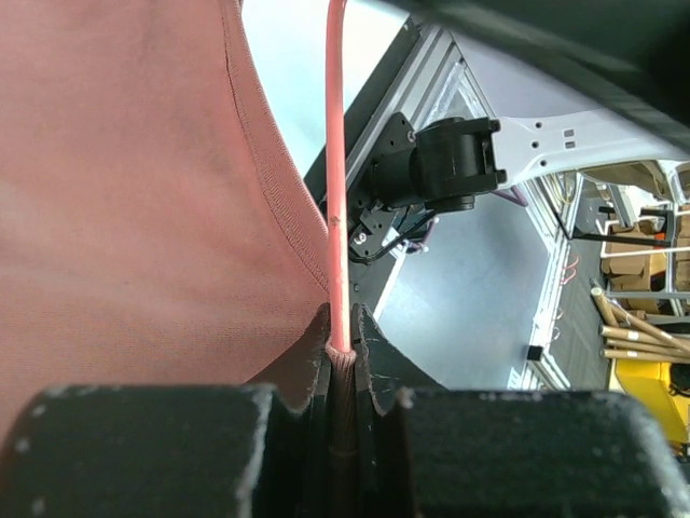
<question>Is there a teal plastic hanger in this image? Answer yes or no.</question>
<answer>No.</answer>
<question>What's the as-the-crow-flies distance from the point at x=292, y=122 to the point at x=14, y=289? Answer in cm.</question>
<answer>Approx. 28.7 centimeters.</answer>
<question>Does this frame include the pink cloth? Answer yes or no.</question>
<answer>Yes.</answer>
